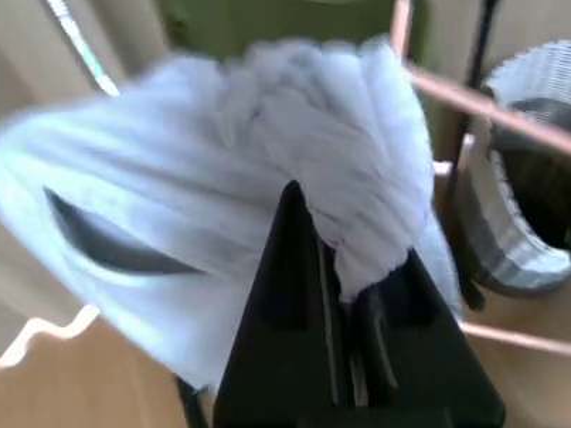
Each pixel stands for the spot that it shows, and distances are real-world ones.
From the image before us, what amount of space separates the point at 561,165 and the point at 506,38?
346 mm

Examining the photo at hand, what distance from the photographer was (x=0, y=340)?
1.257 m

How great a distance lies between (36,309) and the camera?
1157 mm

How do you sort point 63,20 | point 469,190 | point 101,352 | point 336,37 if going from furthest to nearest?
point 101,352 → point 469,190 → point 63,20 → point 336,37

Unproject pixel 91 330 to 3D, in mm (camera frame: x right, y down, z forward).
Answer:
(-534, 321, 1287)

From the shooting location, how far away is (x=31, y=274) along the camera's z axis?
1069 mm

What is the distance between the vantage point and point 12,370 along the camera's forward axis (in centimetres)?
126.9

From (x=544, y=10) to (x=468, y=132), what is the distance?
16.64 inches

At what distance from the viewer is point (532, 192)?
4.060 ft

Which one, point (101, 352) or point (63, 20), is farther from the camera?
point (101, 352)

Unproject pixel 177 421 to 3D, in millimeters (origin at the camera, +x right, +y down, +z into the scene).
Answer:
(-259, 500, 1125)

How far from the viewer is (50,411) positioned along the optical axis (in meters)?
1.191

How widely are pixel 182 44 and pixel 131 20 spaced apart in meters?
0.099

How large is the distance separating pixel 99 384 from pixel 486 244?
100.2cm

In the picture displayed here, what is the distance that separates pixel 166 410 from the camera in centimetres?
114.3

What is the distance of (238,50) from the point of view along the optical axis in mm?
592

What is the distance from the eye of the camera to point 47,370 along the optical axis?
1.251 m

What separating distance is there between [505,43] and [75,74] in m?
0.945

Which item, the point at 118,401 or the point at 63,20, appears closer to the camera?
the point at 63,20

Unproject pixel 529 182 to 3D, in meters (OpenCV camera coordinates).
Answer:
(0.653, -0.087, 1.227)

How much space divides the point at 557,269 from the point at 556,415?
403 mm

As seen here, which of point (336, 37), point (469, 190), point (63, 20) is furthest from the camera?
point (469, 190)
